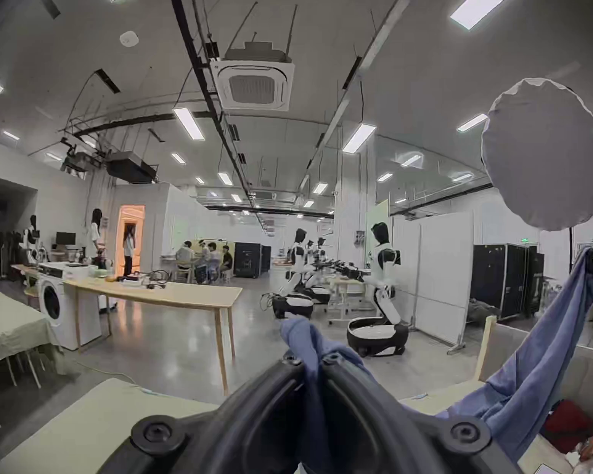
Query: Going by depth from the camera, is the spot at pixel (492, 278) the nearer one relative to the spot at pixel (344, 234)? Format: JSON
Result: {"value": true}
Query: Is the spot at pixel (457, 307) in front of the spot at pixel (361, 231), as seen from the camera? Format: JSON
Result: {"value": true}
Query: How much further away from here is the spot at pixel (359, 305) than the spot at pixel (295, 313) (centimeters)? Roughly is fine. Format: JSON
Result: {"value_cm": 117}
Query: Report the depth value at the spot at pixel (387, 172). [centimeters] Roughly is fine. Format: JSON
Result: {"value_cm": 783}
